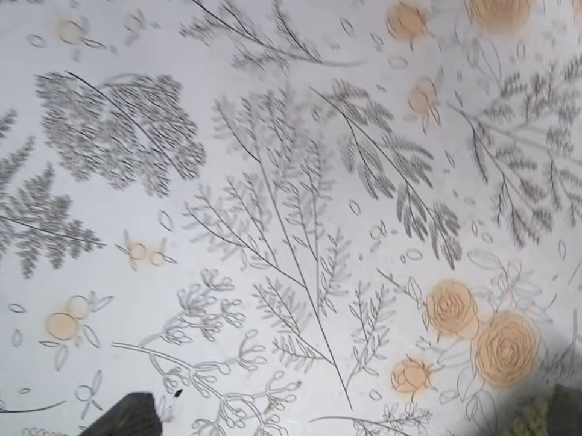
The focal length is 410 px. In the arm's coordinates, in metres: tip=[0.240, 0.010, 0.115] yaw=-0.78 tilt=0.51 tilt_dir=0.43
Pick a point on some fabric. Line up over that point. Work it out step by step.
Fabric: at (212, 123)
Going straight down, the gripper lands at: (302, 286)
Offset right in the picture ≈ -0.043 m
Offset up in the picture ≈ 0.074 m
Picture right, in the arm's axes = (cos(yaw), sin(yaw)) = (cos(-0.78), sin(-0.78)) = (0.711, -0.703)
Picture up, in the arm's axes = (-sin(yaw), cos(yaw)) = (0.703, 0.711)
Move = offset right × picture right + offset up × picture up = -0.043 × (0.711, -0.703) + 0.074 × (0.703, 0.711) = (0.021, 0.083) m
Goal = tip + move = (0.240, 0.010) + (0.021, 0.083) = (0.261, 0.093) m
Length of the move = √(0.021² + 0.083²) = 0.086 m
Lined up before moving (within 0.02 m)? 0.086 ≥ 0.02, so no
